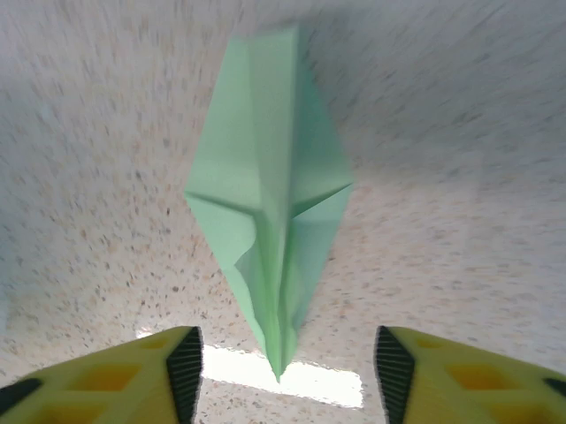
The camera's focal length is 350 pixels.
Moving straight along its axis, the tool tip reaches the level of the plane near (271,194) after 13 centimeters.
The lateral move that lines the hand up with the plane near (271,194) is 1 centimeter to the left.
